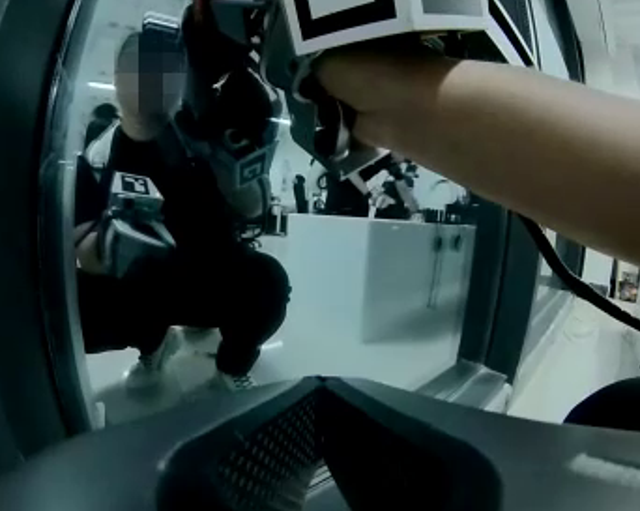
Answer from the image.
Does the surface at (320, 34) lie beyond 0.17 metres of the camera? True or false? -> False
